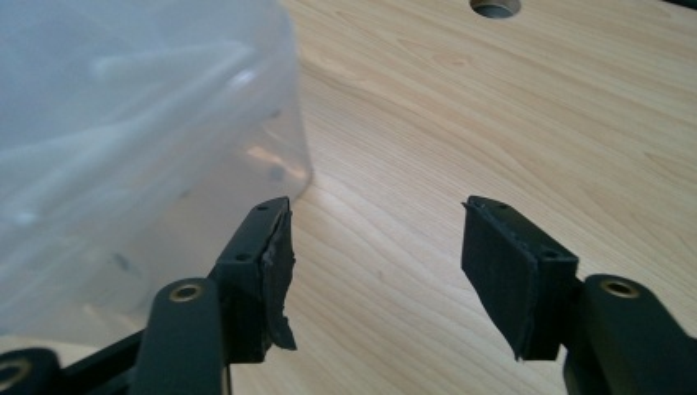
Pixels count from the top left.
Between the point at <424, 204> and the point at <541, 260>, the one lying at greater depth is the point at <424, 204>.
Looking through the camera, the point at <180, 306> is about 6.3 cm away.
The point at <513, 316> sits 7.5 cm from the camera.
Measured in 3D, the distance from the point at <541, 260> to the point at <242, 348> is 6.2 cm.
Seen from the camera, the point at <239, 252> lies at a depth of 7.4 cm.
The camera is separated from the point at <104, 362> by 6.3 cm.
